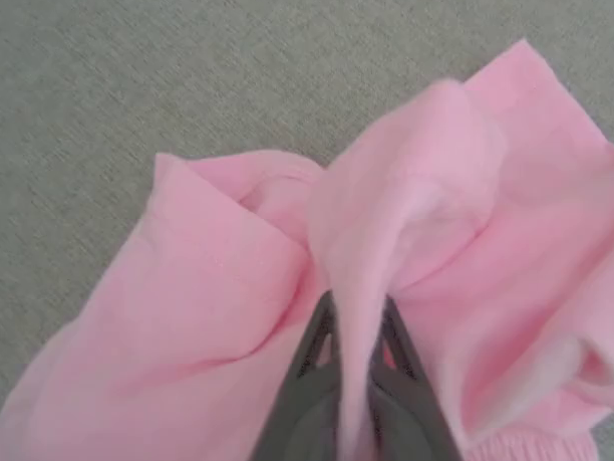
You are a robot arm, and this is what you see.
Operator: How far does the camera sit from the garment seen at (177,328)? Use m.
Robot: ~0.146 metres
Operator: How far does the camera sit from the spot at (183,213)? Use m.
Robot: ~0.153 metres
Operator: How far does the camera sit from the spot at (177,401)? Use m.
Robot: ~0.134 metres
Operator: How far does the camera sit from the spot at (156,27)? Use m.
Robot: ~0.204 metres
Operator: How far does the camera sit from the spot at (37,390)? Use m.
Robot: ~0.154 metres
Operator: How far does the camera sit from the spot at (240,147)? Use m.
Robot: ~0.185 metres
